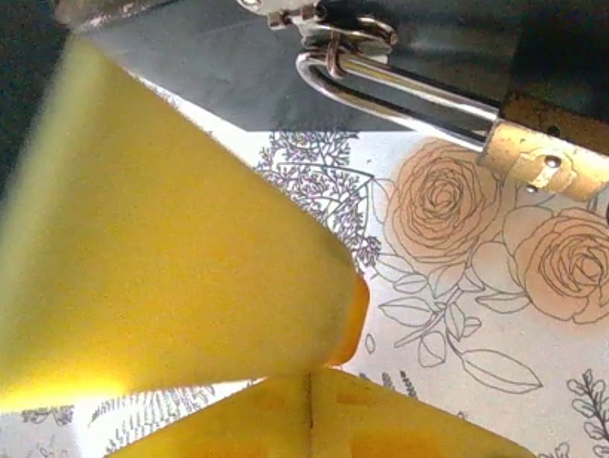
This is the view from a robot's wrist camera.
Check if the surface at (315,121) is closer to camera than the surface at (608,75).
Answer: Nope
Give the depth of the surface at (394,326) relative to the camera. Measure in centimetres. A rough figure will do.
Answer: 17
which is nearer, the surface at (507,54) or the surface at (407,357)
Answer: surface at (507,54)
Give me the depth of the surface at (158,63). Measure in centimetres. A rough figure will do.
Answer: 16
Given 14 cm, is the surface at (254,281) nearer the camera than that?
Answer: Yep
Checking: how far is the surface at (315,121) from the surface at (394,326)? Measure in centimetres. A rough figure will do.
Answer: 7
how far is the surface at (158,63) from the surface at (507,54) in real life
Measure in centimetres. A rough figure will do.
Answer: 10
